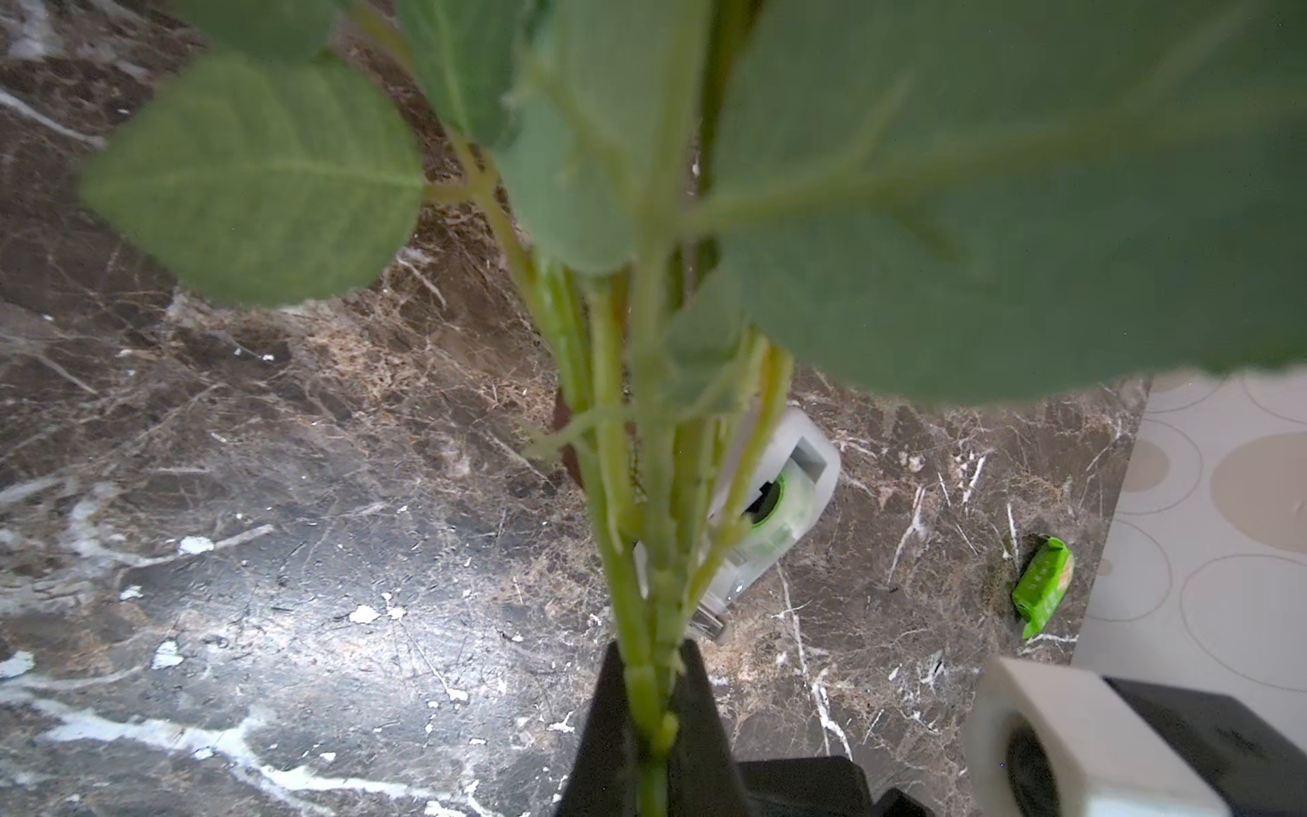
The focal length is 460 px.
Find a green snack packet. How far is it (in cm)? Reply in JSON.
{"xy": [1041, 588], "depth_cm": 37.8}
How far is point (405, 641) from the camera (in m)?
0.203
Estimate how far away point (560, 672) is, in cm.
23.3
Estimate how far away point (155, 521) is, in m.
0.166
